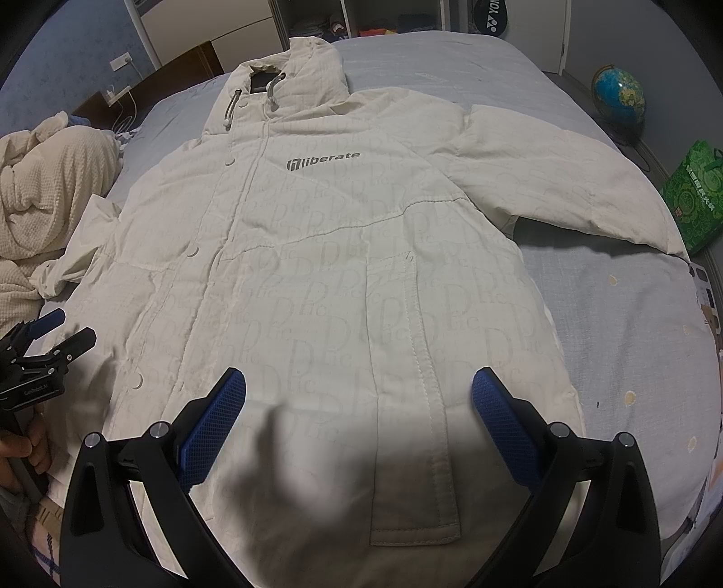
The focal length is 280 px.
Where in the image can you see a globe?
(619, 97)

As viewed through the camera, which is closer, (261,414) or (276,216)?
(261,414)

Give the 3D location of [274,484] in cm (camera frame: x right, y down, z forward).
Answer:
(-4.2, 9.4, 10.9)

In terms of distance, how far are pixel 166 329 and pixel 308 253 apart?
0.145 meters

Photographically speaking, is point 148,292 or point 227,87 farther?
point 227,87

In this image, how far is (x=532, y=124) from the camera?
9.53 inches

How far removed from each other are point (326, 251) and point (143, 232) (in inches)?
11.41

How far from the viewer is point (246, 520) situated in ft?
0.317

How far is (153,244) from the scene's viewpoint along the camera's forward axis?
10.91 inches

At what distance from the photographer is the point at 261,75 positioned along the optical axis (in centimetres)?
36.7

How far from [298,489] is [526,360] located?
129mm

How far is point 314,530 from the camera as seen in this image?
9.1 centimetres

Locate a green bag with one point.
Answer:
[692, 195]

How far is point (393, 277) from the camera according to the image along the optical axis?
7.08 inches

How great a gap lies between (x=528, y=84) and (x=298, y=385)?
2.192 feet

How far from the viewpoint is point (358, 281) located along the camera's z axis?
7.35 inches

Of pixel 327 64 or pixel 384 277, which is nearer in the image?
pixel 384 277

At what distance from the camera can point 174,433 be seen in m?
0.062

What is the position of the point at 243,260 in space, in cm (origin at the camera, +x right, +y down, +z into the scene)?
(-10.1, -3.0, 22.6)
